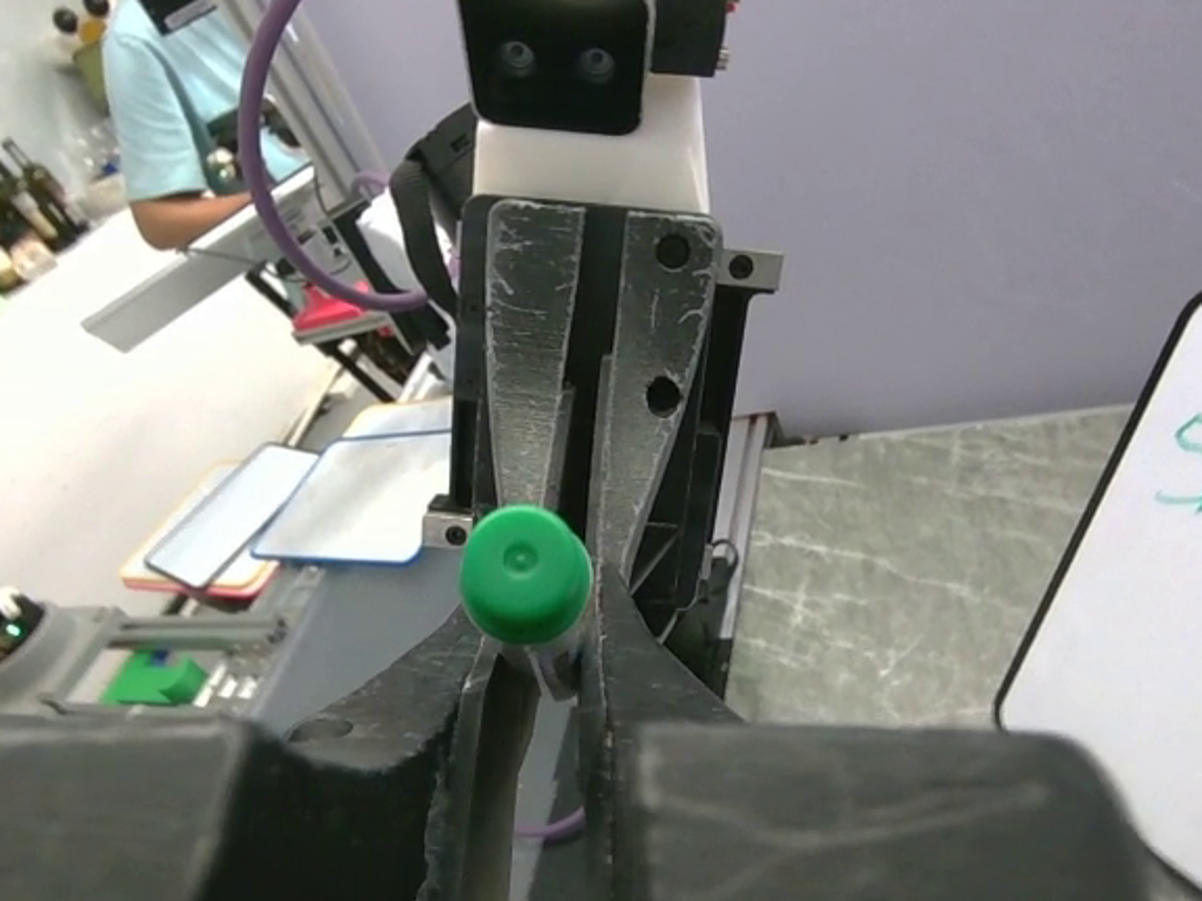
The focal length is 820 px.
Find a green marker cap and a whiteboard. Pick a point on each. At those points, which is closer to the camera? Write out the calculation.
Green marker cap: pixel (523, 582), depth ≈ 9.5 cm
Whiteboard: pixel (1123, 667), depth ≈ 45.7 cm
Comparison: 9.5 < 45.7
Answer: green marker cap
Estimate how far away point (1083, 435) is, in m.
0.69
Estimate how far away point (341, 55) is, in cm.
71.3
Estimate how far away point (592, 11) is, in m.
0.17
